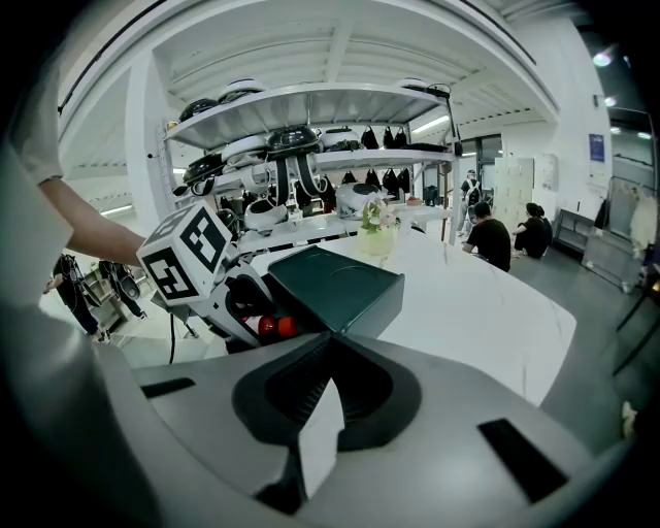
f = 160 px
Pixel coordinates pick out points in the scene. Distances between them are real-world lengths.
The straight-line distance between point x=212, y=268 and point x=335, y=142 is 39.0 inches.
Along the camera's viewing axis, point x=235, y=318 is 6.8 inches out.
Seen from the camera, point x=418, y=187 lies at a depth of 192.6 inches.
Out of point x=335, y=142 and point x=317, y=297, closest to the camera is point x=317, y=297.
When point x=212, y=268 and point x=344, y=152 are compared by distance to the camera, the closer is point x=212, y=268.
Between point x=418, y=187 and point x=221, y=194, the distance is 229.6 inches.
